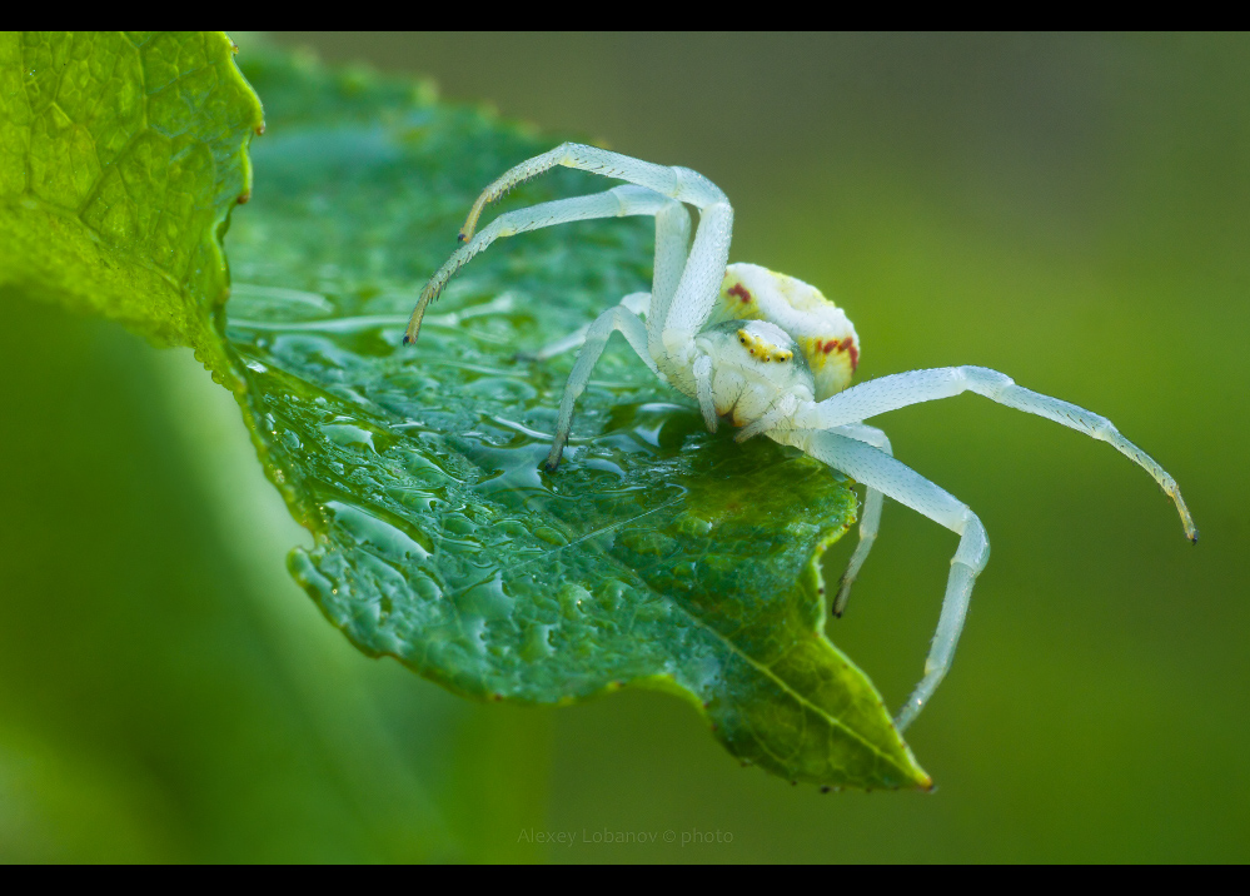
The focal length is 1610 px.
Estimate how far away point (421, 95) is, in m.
0.054
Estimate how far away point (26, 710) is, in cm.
3.6
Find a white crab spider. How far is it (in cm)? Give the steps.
Location: (767, 362)
Endpoints: (498, 180), (1193, 537)
Size in pixels = √((1193 - 498)² + (537 - 180)²) = 781 px
Real size ≈ 2.1 cm
Depth = focal length × real size / size in pixels = 1610 × 2.1 / 781 = 4.3 cm
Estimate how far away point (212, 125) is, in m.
0.032
